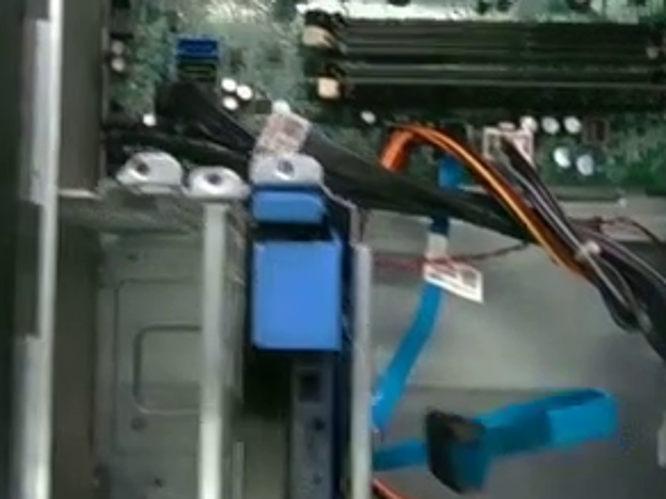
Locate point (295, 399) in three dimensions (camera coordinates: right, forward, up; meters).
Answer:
(-0.010, 0.229, -0.038)

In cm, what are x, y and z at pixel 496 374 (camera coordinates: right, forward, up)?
(6.9, 38.5, -5.3)

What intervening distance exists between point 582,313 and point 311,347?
0.20 m

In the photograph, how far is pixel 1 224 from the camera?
208 mm

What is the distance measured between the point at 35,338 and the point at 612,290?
19.2cm

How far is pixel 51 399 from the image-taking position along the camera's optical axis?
0.22 meters

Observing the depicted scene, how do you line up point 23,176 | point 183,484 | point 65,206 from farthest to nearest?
point 183,484
point 65,206
point 23,176

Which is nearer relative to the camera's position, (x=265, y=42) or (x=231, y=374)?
(x=231, y=374)

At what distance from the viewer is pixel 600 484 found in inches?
15.18

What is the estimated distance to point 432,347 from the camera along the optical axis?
1.261ft

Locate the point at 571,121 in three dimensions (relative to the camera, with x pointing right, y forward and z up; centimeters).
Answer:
(9.5, 36.2, 5.1)

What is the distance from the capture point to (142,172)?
22.9 centimetres

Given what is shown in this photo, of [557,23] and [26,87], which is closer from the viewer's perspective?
[26,87]

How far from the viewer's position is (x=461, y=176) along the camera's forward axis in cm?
33.5

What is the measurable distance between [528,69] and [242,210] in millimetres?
177

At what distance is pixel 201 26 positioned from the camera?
0.37 metres

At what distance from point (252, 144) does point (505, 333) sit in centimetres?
14.7

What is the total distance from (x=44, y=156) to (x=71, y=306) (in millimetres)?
130

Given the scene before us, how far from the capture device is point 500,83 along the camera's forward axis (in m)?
0.35

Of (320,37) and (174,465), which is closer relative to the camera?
(320,37)

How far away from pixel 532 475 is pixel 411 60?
18.0cm

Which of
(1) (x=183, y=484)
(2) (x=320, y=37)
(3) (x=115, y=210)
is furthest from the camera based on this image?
(1) (x=183, y=484)

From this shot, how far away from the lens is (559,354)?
0.39 meters
